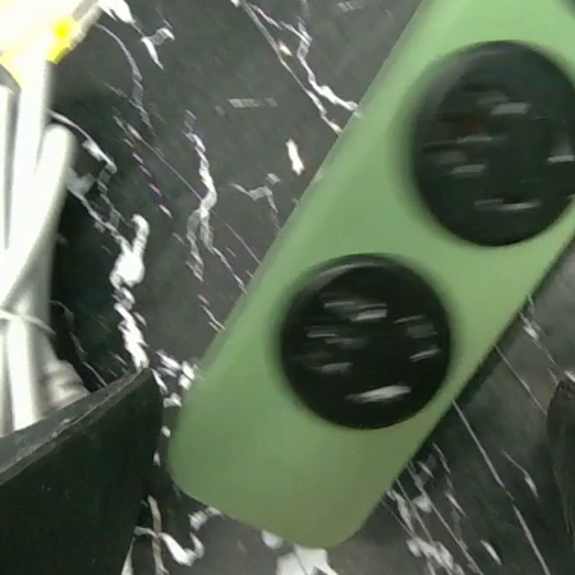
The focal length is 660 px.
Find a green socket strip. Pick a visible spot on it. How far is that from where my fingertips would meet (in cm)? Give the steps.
Where the fingertips would meet: pixel (348, 392), depth ≈ 14.9 cm
Green socket strip: pixel (557, 41), depth ≈ 11.7 cm
Ahead = object depth − fingertip depth = 11.7 − 14.9 = -3.2 cm
Right of the fingertips ≈ 3.8 cm
Down from the fingertips ≈ -6.6 cm
Distance = √(ahead² + right² + down²) = √((-3.2)² + 3.8² + (-6.6)²) = 8.3 cm
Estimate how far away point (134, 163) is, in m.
0.203
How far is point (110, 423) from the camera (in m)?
0.122
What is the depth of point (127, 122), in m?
0.206
